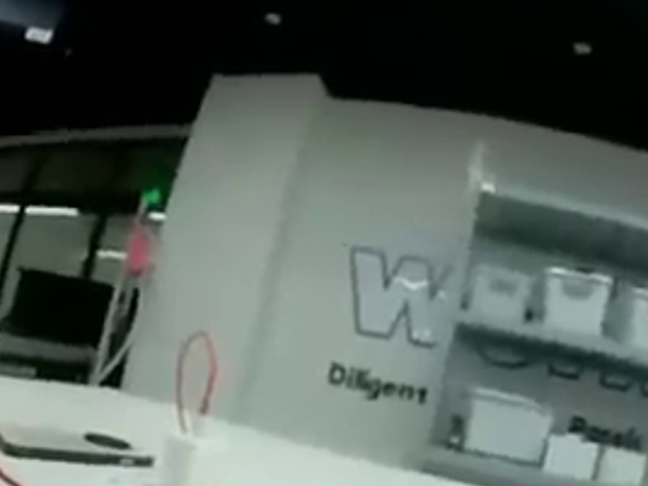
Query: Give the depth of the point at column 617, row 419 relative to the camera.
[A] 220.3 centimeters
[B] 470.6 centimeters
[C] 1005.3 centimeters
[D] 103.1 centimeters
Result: A
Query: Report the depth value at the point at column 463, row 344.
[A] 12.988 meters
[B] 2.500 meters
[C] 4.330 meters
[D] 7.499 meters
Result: B
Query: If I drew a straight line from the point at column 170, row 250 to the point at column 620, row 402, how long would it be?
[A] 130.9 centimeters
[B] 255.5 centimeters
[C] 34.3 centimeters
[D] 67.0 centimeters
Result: B
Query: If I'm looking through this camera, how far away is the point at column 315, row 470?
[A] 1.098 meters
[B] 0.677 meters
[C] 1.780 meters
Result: B
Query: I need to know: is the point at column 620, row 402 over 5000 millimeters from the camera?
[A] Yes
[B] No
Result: B
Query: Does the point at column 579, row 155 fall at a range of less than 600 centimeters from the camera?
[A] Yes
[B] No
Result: A
